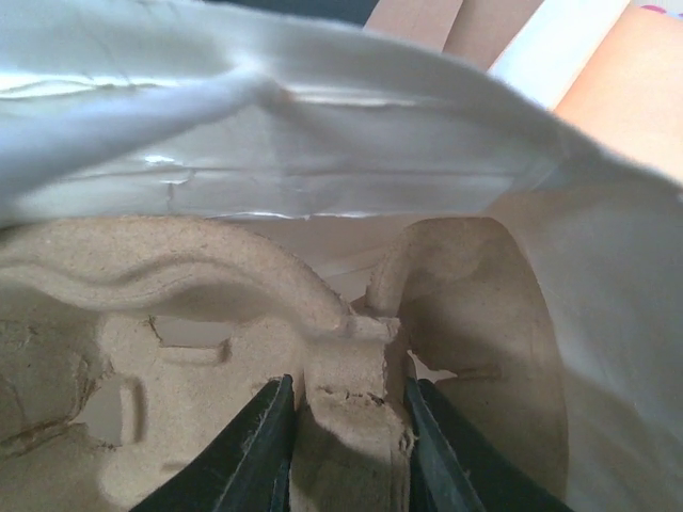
Q: Estimate depth: the point at (614, 116). A rough figure will do. Reply in plain English.
A: Measured from the camera, the point at (614, 116) is 37 centimeters away.
Q: How much farther into the scene does the point at (181, 425) lie than the point at (377, 316)? A rough figure will do. Reply in plain English.
A: The front-to-back separation from the point at (377, 316) back to the point at (181, 425) is 3 centimeters.
Q: The point at (361, 428) — depth? A rough figure will do. Reply in plain English.
A: The point at (361, 428) is at a depth of 8 centimeters.
Q: Now determine: the point at (29, 368) or the point at (192, 244), which is farther from the camera? Reply in plain English.
A: Of the two, the point at (29, 368) and the point at (192, 244), the farther is the point at (29, 368).
Q: Find the depth of the point at (352, 390). A rough figure will do. Reply in plain English.
A: The camera is separated from the point at (352, 390) by 8 centimeters.
